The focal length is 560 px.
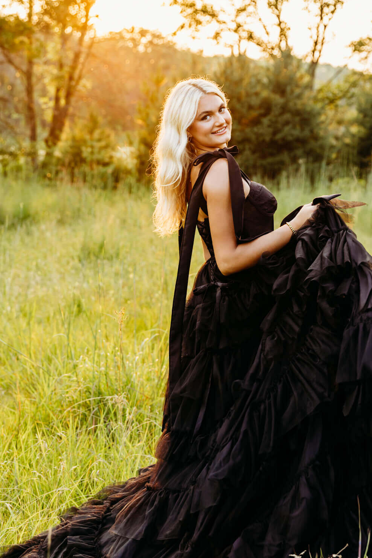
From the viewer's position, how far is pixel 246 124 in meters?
13.9

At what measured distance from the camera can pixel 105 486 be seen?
2718mm

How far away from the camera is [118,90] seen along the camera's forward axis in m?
28.5

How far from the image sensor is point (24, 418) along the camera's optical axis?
3057 millimetres

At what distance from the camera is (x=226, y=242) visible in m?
2.23

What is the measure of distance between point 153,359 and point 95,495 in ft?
3.67

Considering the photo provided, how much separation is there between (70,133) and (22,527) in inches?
479

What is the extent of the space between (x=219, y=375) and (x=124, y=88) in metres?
28.5

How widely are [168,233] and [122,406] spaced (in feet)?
3.46

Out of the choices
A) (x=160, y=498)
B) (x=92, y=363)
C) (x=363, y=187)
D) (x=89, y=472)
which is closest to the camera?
(x=160, y=498)

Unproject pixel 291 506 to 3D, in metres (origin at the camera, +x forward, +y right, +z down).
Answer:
(1.91, 0.37, 0.79)

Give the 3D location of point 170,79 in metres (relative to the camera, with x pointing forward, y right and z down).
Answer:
(16.55, -0.45, -5.76)

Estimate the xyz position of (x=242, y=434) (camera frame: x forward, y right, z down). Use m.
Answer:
(2.03, 0.21, 0.57)

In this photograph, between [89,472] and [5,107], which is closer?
[89,472]

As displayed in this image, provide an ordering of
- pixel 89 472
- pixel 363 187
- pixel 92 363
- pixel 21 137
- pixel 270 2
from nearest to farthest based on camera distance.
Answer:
pixel 89 472 < pixel 92 363 < pixel 363 187 < pixel 21 137 < pixel 270 2

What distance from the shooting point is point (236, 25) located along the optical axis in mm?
22160

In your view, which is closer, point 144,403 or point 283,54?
point 144,403

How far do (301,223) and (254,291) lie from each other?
32 centimetres

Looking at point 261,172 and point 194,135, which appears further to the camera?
point 261,172

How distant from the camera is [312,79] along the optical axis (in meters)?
21.9

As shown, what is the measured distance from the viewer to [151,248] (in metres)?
6.12

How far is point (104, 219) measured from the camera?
750 centimetres

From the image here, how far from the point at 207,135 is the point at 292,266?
0.76 m
